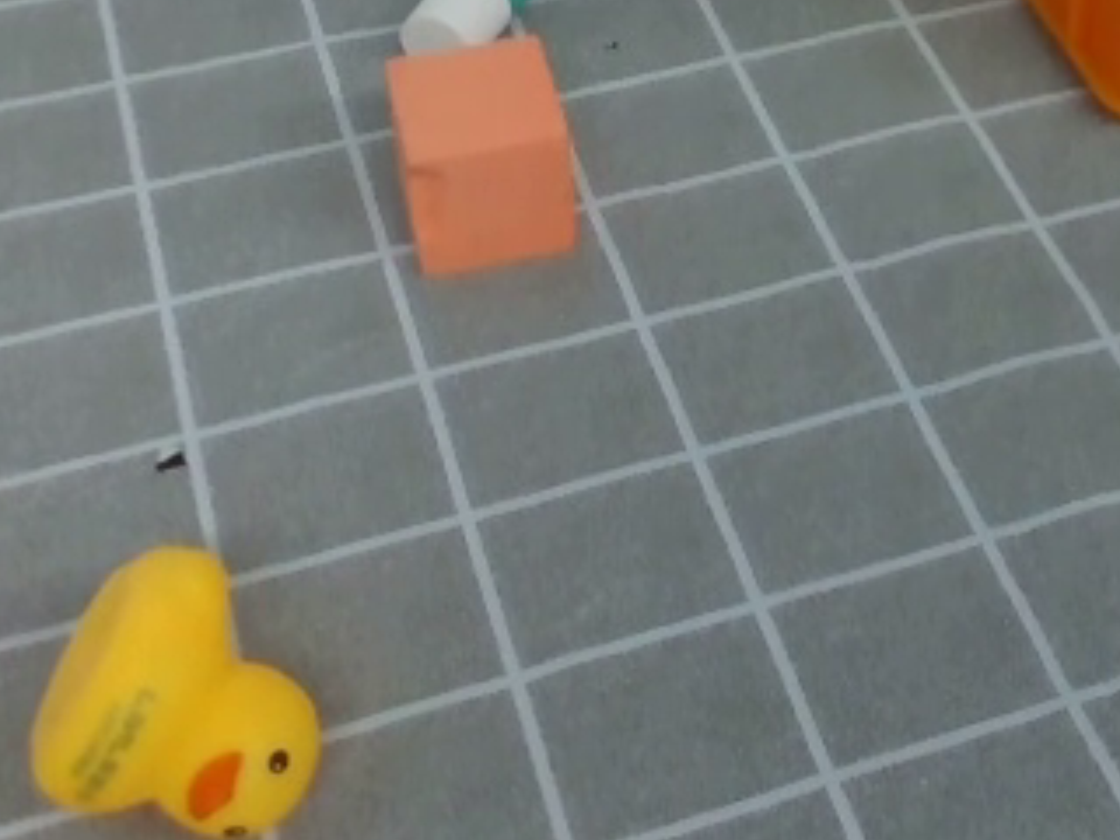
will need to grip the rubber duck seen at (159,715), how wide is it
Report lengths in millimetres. 45 mm.
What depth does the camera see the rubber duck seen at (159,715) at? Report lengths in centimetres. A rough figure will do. 36 cm.
